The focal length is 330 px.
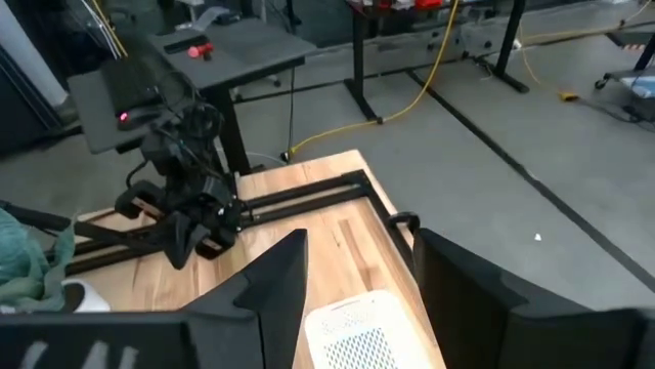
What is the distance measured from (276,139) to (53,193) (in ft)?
5.103

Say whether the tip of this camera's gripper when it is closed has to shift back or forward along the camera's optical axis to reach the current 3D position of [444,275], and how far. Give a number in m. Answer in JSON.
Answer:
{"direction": "back", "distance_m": 0.027}

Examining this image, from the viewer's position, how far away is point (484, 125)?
256.0 centimetres

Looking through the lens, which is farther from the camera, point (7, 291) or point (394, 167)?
point (394, 167)

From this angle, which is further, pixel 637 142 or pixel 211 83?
pixel 637 142

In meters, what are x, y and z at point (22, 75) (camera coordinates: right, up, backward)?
(-2.312, 0.810, -2.436)

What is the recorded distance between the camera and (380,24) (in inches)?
150.62

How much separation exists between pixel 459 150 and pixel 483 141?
22.0 centimetres

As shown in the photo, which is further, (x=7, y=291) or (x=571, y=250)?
(x=571, y=250)

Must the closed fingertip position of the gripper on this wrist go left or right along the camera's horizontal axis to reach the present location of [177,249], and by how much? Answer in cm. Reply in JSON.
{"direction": "left", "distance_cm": 23.4}

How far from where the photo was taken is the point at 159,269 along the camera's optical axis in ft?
2.263

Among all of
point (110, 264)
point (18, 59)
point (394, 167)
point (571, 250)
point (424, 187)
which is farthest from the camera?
point (18, 59)

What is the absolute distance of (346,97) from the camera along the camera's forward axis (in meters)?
2.965

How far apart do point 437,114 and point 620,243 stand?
1473 mm

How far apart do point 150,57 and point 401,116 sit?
188.7 cm

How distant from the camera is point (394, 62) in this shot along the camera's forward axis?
136.82 inches

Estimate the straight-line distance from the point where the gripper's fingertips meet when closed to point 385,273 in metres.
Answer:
0.577

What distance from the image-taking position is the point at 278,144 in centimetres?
249.8

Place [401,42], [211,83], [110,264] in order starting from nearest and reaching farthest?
[110,264] < [211,83] < [401,42]

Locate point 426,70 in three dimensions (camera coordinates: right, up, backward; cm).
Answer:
(91.6, 114.6, -331.4)

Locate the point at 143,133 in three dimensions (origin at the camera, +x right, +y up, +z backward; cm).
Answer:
(-56.3, 15.1, -97.4)

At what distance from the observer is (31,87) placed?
2479 mm

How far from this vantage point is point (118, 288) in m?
0.659

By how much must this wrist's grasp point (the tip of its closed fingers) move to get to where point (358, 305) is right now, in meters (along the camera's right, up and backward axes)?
(0.029, -0.179, -0.435)

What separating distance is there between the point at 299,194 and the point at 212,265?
25.7 centimetres

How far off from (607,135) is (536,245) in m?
1.335

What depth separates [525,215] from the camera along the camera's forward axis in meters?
1.877
